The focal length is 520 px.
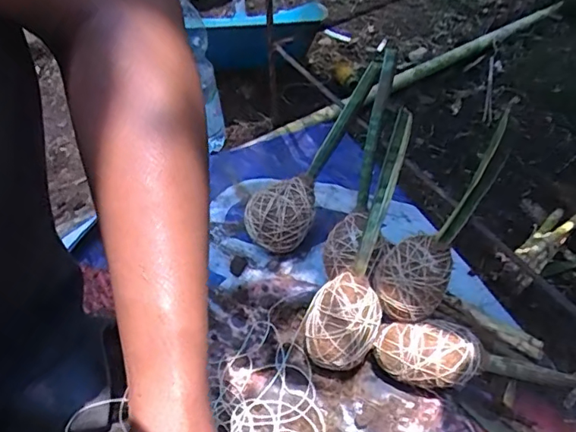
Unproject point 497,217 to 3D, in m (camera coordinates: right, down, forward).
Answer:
(0.270, 0.002, 0.669)

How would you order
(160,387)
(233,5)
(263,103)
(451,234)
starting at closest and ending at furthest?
(160,387), (451,234), (263,103), (233,5)

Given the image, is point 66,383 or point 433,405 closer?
point 66,383

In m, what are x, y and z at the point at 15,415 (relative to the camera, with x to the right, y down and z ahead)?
(-0.234, 0.171, 0.444)

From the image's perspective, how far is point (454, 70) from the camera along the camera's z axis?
2.854ft

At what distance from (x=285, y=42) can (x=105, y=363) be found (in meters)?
0.442

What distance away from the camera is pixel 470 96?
0.835 meters

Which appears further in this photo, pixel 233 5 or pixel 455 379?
pixel 233 5

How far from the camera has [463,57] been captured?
34.27 inches

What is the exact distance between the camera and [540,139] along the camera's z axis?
2.532 feet

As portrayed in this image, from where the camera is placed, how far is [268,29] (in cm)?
66.2

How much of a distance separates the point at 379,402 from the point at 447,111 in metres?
0.492

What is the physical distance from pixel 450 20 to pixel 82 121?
0.865 meters

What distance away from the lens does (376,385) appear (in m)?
0.525

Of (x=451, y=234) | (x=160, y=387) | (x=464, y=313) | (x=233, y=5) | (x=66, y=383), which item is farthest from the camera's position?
(x=233, y=5)

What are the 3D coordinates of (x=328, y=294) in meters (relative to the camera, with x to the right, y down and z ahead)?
(0.040, 0.077, 0.501)

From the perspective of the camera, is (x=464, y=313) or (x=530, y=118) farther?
(x=530, y=118)

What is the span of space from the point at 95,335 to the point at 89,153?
26.5 centimetres

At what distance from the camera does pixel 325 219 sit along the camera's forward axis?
68.0cm

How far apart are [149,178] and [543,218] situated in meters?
0.578

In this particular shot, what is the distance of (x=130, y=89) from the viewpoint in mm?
245

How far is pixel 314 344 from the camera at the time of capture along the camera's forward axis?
498 mm

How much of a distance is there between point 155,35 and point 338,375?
38.9 cm
